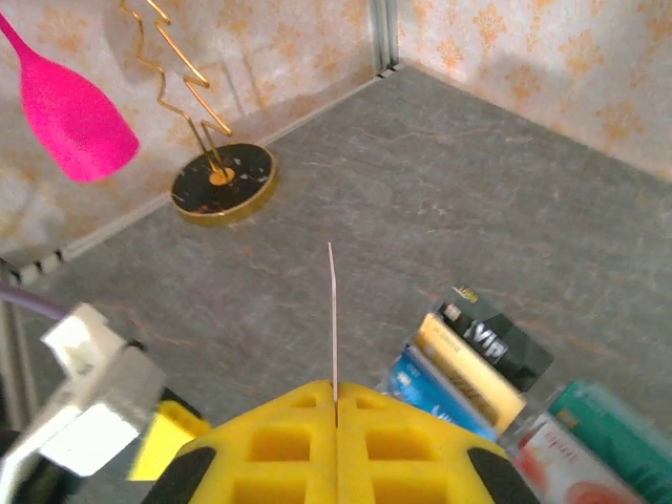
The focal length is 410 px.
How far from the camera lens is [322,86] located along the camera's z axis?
0.756m

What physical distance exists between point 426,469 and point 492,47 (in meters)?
0.657

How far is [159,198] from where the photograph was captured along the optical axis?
0.622m

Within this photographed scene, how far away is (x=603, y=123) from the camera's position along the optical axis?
1.691ft

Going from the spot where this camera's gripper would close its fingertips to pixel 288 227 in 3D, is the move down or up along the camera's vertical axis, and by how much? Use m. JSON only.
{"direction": "up", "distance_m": 0.063}

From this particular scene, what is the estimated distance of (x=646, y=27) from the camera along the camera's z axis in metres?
0.427

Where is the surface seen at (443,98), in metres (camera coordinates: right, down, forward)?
(0.165, -0.240, 0.653)

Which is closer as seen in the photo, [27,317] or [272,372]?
[272,372]

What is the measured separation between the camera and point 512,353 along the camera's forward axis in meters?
0.285

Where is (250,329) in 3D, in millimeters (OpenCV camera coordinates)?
(-97, 87, 444)

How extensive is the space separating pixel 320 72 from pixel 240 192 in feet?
1.047

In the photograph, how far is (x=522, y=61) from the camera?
56.4 centimetres

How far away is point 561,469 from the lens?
256 mm

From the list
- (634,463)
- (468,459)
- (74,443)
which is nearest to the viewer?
(468,459)

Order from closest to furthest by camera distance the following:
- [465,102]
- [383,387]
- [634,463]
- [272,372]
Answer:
[634,463], [383,387], [272,372], [465,102]

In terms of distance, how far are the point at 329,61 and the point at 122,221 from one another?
1.450ft

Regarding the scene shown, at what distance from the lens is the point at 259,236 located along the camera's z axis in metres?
0.527

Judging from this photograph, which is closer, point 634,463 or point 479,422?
point 634,463

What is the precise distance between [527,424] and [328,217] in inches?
13.06

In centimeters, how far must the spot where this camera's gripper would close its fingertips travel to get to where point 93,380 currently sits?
13.8

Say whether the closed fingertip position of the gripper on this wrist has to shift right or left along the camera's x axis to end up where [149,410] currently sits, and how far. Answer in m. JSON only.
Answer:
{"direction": "left", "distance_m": 0.085}

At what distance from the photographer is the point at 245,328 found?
446 millimetres

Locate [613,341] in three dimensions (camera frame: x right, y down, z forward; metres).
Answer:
(0.250, 0.085, 0.372)

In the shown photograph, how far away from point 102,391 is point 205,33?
0.565 meters

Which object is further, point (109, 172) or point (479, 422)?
point (109, 172)

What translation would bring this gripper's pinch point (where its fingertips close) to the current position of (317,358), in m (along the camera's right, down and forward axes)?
(-0.023, 0.075, 0.316)

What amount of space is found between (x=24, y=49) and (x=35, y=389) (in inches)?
13.47
